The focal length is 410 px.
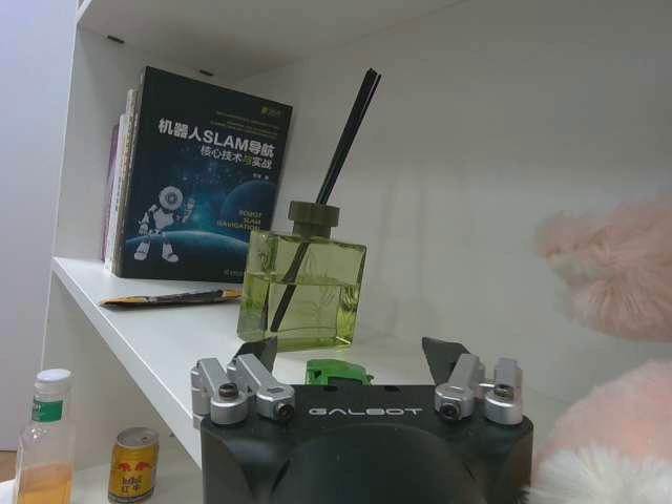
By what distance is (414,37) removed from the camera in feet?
1.366

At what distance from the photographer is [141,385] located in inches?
10.12

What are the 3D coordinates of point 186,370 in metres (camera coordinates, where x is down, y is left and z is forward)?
(0.072, 0.090, 0.256)

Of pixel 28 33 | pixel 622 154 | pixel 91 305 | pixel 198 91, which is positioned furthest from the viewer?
pixel 28 33

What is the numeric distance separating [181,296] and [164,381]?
19.0 centimetres

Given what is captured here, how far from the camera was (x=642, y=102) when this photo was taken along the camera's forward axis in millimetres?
267

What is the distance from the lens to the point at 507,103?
338 millimetres

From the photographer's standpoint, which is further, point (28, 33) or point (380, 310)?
point (28, 33)

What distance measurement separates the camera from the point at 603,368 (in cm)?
27.6

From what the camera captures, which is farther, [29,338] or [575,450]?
[29,338]

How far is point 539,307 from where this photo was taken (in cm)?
31.1

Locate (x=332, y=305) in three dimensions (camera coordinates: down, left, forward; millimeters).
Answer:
(40, -1, 336)

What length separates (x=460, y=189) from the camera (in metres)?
0.368

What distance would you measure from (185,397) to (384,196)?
29.2 centimetres

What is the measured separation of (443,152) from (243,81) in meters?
0.442

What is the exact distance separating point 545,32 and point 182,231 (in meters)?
0.450

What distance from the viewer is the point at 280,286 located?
311mm

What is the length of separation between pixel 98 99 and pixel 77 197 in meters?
0.150

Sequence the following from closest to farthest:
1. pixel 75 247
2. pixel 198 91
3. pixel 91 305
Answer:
pixel 91 305 < pixel 198 91 < pixel 75 247

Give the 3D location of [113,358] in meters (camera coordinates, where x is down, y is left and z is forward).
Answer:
(0.170, 0.357, 0.670)

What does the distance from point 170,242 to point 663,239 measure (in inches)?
20.02

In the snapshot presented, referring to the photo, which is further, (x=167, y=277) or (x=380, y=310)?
(x=167, y=277)

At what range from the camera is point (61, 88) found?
1.675 metres
